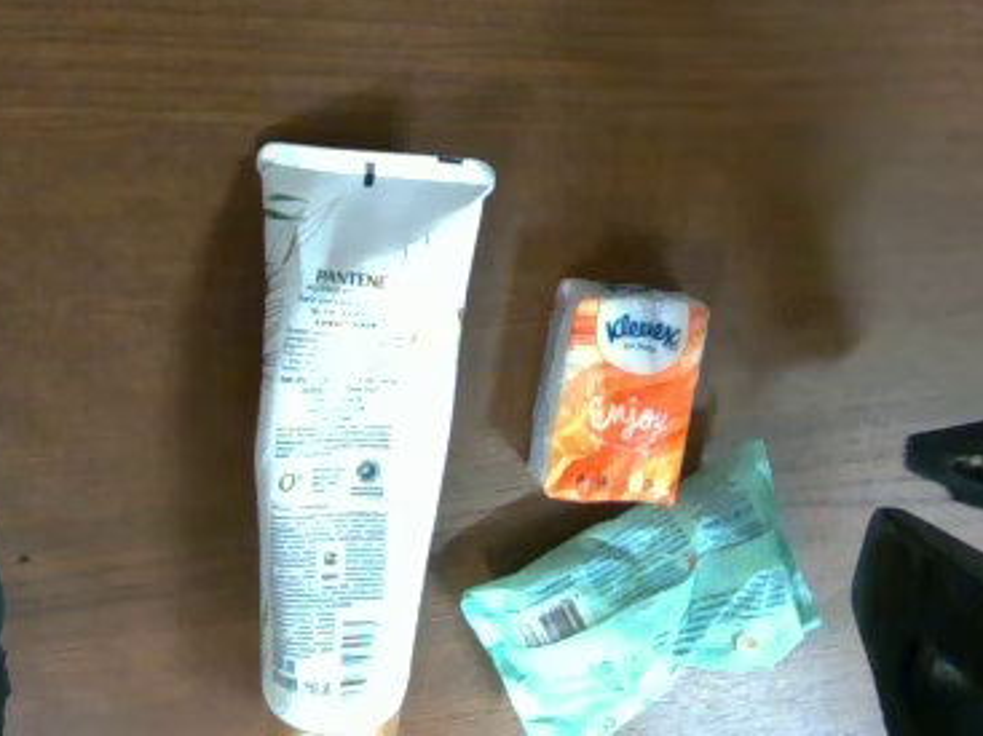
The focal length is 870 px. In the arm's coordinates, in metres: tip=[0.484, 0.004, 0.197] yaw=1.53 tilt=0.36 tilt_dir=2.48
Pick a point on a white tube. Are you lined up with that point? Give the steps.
White tube: at (368, 212)
Where the gripper would land: (303, 273)
Offset right in the picture ≈ 0.020 m
Offset up in the picture ≈ 0.019 m
Picture right, in the arm's axes = (cos(yaw), sin(yaw)) = (cos(1.53), sin(1.53)) = (0.041, 0.999)
Picture up, in the arm's axes = (-sin(yaw), cos(yaw)) = (-0.999, 0.041)
Move = offset right · picture right + offset up · picture up = 0.020 · (0.041, 0.999) + 0.019 · (-0.999, 0.041) = (-0.018, 0.021) m
Target = tip + move = (0.484, 0.004) + (-0.018, 0.021) = (0.466, 0.025) m
Length of the move = √((-0.018)² + 0.021²) = 0.028 m
Lined up (within 0.02 m)? 0.028 ≥ 0.02, so no
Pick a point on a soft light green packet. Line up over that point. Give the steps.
Soft light green packet: at (665, 592)
Where the gripper would land: (303, 273)
Offset right in the picture ≈ 0.127 m
Offset up in the picture ≈ -0.120 m
Picture right, in the arm's axes = (cos(yaw), sin(yaw)) = (cos(1.53), sin(1.53)) = (0.041, 0.999)
Picture up, in the arm's axes = (-sin(yaw), cos(yaw)) = (-0.999, 0.041)
Move = offset right · picture right + offset up · picture up = 0.127 · (0.041, 0.999) + (-0.120) · (-0.999, 0.041) = (0.125, 0.122) m
Target = tip + move = (0.484, 0.004) + (0.125, 0.122) = (0.609, 0.126) m
Length of the move = √(0.125² + 0.122²) = 0.175 m
Already lined up (within 0.02 m)? 0.175 ≥ 0.02, so no
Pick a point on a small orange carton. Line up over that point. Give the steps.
Small orange carton: at (625, 351)
Where the gripper would land: (303, 273)
Offset right in the picture ≈ 0.108 m
Offset up in the picture ≈ -0.031 m
Picture right, in the arm's axes = (cos(yaw), sin(yaw)) = (cos(1.53), sin(1.53)) = (0.041, 0.999)
Picture up, in the arm's axes = (-sin(yaw), cos(yaw)) = (-0.999, 0.041)
Move = offset right · picture right + offset up · picture up = 0.108 · (0.041, 0.999) + (-0.031) · (-0.999, 0.041) = (0.035, 0.107) m
Target = tip + move = (0.484, 0.004) + (0.035, 0.107) = (0.519, 0.111) m
Length of the move = √(0.035² + 0.107²) = 0.113 m
Already lined up (within 0.02 m)? 0.113 ≥ 0.02, so no
